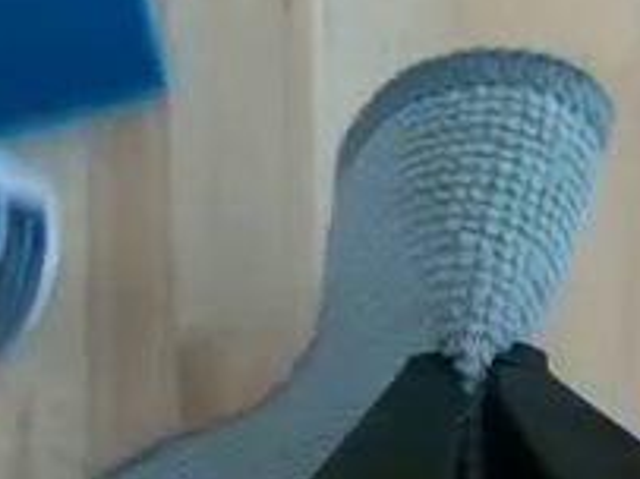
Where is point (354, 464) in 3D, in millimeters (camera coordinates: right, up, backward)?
(3, -17, -79)

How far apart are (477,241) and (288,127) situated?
0.209m

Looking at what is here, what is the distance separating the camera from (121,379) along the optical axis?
12.46 inches

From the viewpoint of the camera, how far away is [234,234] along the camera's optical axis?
0.317 m

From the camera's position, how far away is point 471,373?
0.102m

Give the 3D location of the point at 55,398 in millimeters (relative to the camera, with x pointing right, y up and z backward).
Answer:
(-79, -48, -318)

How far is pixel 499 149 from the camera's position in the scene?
11.8cm

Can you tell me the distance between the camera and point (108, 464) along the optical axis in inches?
12.40

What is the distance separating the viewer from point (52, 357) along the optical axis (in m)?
0.318

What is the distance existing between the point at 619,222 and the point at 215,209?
0.403ft

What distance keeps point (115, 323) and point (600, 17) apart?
0.576 feet

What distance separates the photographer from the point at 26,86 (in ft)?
1.023

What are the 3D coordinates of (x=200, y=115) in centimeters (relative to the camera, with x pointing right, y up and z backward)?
(-3.6, 3.8, -31.9)

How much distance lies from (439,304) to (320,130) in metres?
0.210

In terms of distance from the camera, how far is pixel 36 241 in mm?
297

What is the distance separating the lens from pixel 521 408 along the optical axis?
0.089 metres

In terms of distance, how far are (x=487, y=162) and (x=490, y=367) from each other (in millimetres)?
27
